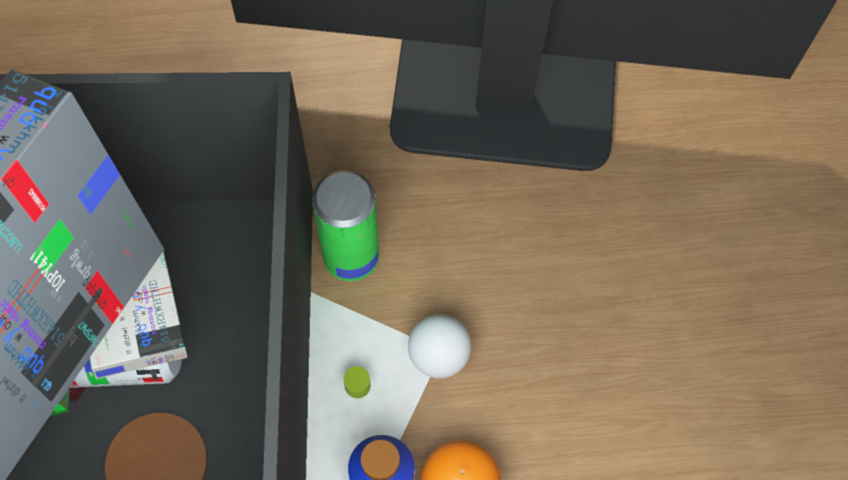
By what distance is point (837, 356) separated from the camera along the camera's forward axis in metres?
1.01

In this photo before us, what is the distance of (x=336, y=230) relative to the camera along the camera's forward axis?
0.92m

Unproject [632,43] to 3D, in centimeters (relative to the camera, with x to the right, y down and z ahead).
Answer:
(19.2, -18.1, 101.1)

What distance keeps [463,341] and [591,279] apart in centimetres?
15.4

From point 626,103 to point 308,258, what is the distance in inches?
14.27

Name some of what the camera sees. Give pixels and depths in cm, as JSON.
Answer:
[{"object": "monitor", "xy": [565, 86], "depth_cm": 110.7}, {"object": "cap", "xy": [357, 382], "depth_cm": 97.1}]

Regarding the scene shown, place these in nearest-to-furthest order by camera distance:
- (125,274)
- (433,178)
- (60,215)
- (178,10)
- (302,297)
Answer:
(60,215), (125,274), (302,297), (433,178), (178,10)

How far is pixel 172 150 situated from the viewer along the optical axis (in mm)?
965

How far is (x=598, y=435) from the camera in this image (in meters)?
0.98

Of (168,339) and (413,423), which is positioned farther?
(413,423)

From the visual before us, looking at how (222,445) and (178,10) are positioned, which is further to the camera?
(178,10)

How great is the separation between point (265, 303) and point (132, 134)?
19.8 centimetres

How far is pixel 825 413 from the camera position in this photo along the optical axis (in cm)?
98.8

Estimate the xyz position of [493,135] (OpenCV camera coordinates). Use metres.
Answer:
(0.069, -0.103, 1.084)

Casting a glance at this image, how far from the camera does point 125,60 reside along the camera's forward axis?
44.30 inches

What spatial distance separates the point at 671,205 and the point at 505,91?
195mm

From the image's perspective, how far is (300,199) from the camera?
3.070ft

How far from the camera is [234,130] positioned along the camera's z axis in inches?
36.76
